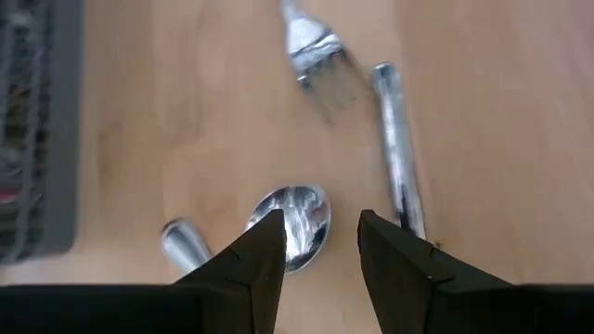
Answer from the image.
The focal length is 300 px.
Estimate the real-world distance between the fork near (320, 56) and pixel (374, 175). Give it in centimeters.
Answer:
7
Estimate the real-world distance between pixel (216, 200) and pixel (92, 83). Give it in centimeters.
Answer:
12
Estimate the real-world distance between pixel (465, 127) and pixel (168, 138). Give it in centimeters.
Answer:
16
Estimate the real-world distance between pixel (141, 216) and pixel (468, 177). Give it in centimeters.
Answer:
17
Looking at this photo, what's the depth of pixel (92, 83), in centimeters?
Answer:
20
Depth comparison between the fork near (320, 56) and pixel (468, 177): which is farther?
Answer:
fork near (320, 56)
